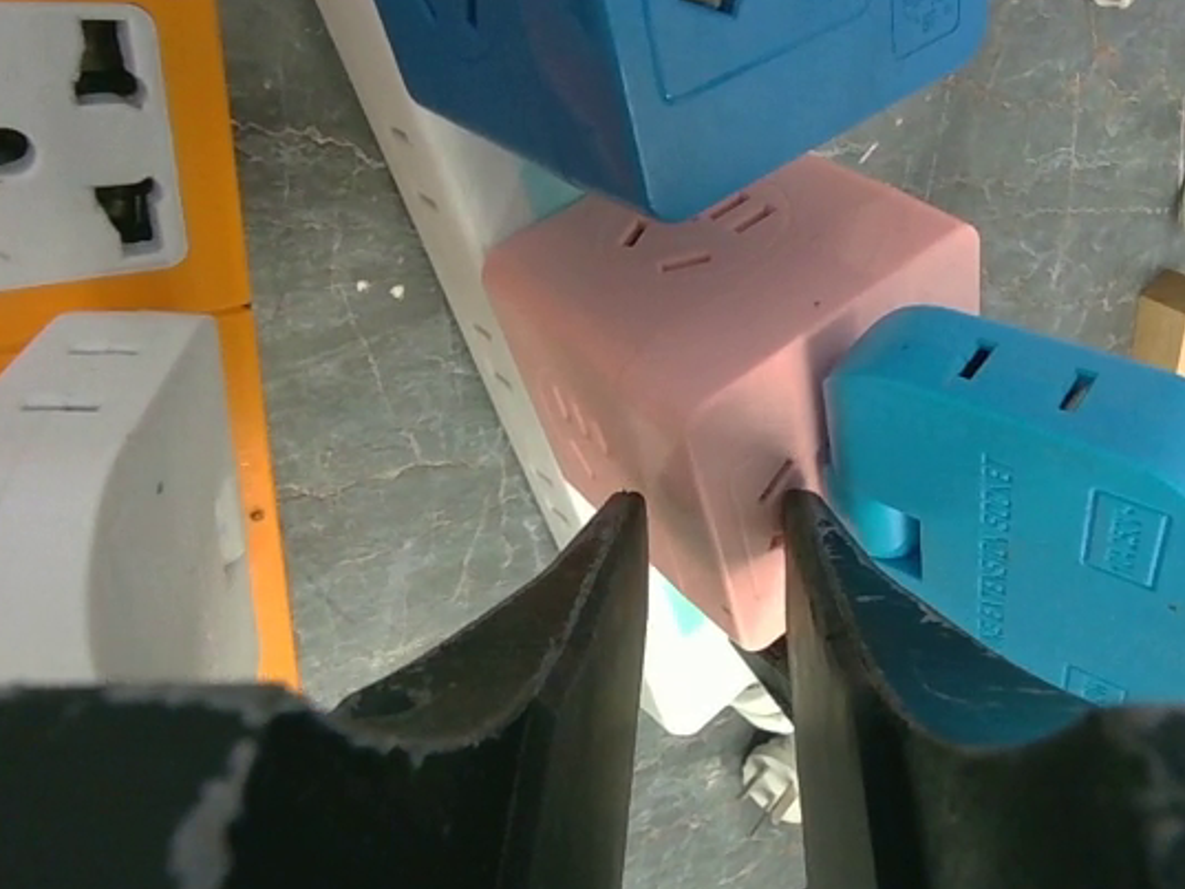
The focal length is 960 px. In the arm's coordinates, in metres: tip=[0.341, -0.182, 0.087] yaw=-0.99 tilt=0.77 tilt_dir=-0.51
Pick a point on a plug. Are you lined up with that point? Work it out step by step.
Plug: pixel (1049, 477)
Going straight down, the gripper lands at: (711, 512)
Error right in the picture: about 0.013 m
Error up in the picture: about 0.026 m
Picture right, in the arm's axes = (cos(yaw), sin(yaw)) = (cos(-0.99), sin(-0.99)) = (0.549, -0.836)
Picture up, in the arm's axes = (-sin(yaw), cos(yaw)) = (0.836, 0.549)
Move = error right * picture right + error up * picture up = 0.013 * (0.549, -0.836) + 0.026 * (0.836, 0.549) = (0.029, 0.003) m
New position = tip + move = (0.341, -0.182) + (0.029, 0.003) = (0.370, -0.179) m
Length of the move = sqrt(0.029^2 + 0.003^2) = 0.029 m
Lined up (within 0.02 m)? 0.029 >= 0.02, so no
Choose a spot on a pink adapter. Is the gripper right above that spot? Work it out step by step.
Pink adapter: pixel (678, 325)
Going straight down, the gripper lands at: (711, 512)
Error right in the picture: about -0.001 m
Error up in the picture: about 0.031 m
Picture right, in the arm's axes = (cos(yaw), sin(yaw)) = (cos(-0.99), sin(-0.99)) = (0.549, -0.836)
Picture up, in the arm's axes = (-sin(yaw), cos(yaw)) = (0.836, 0.549)
Move = error right * picture right + error up * picture up = -0.001 * (0.549, -0.836) + 0.031 * (0.836, 0.549) = (0.025, 0.018) m
New position = tip + move = (0.341, -0.182) + (0.025, 0.018) = (0.366, -0.164) m
Length of the move = sqrt(0.025^2 + 0.018^2) = 0.031 m
Lined up (within 0.02 m)? 0.031 >= 0.02, so no
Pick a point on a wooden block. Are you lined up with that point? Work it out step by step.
Wooden block: pixel (1179, 301)
Going straight down, the gripper lands at: (711, 512)
Error right in the picture: about 0.330 m
Error up in the picture: about -0.097 m (measured in the arm's xy plane; from this camera angle, the point appears above the landing spot)
Picture right, in the arm's axes = (cos(yaw), sin(yaw)) = (cos(-0.99), sin(-0.99)) = (0.549, -0.836)
Picture up, in the arm's axes = (-sin(yaw), cos(yaw)) = (0.836, 0.549)
Move = error right * picture right + error up * picture up = 0.330 * (0.549, -0.836) + (-0.097) * (0.836, 0.549) = (0.100, -0.329) m
New position = tip + move = (0.341, -0.182) + (0.100, -0.329) = (0.441, -0.511) m
Length of the move = sqrt(0.100^2 + (-0.329)^2) = 0.344 m
Lined up (within 0.02 m)? 0.344 >= 0.02, so no
